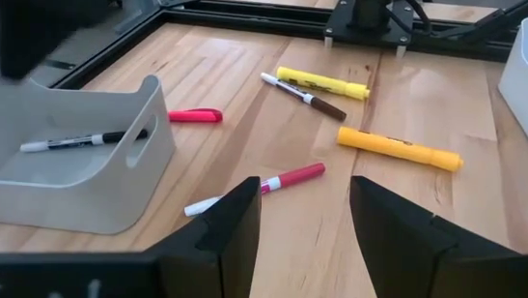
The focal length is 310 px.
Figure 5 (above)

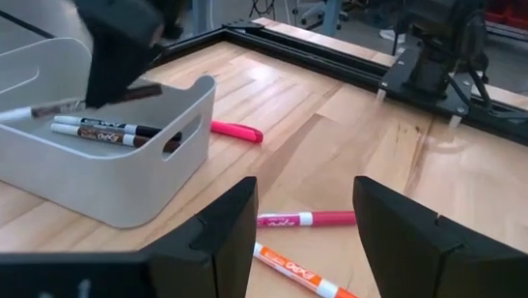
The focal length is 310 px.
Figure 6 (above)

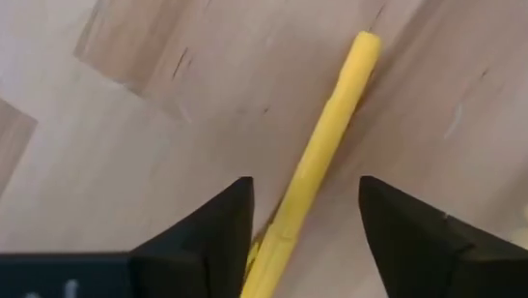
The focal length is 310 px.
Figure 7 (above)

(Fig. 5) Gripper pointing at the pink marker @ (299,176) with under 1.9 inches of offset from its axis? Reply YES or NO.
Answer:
NO
